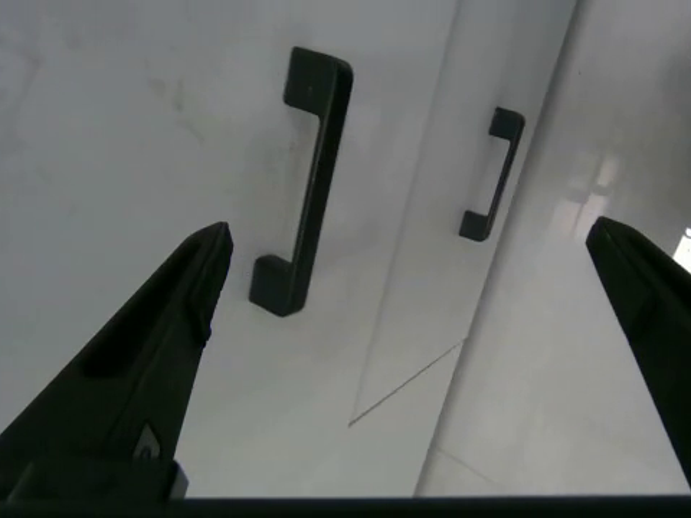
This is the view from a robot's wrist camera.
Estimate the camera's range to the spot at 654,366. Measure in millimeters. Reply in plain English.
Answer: Looking through the camera, the spot at 654,366 is about 97 mm away.
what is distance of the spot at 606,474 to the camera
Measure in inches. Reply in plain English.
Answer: The range from the camera to the spot at 606,474 is 19.4 in.
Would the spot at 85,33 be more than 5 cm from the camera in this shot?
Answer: Yes.
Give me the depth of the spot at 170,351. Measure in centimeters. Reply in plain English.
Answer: The camera sees the spot at 170,351 at a depth of 9.1 cm.
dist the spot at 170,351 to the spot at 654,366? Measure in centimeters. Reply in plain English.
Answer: The direct distance between the spot at 170,351 and the spot at 654,366 works out to 9.9 cm.
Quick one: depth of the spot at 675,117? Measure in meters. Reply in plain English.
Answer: Measured from the camera, the spot at 675,117 is 0.413 m away.
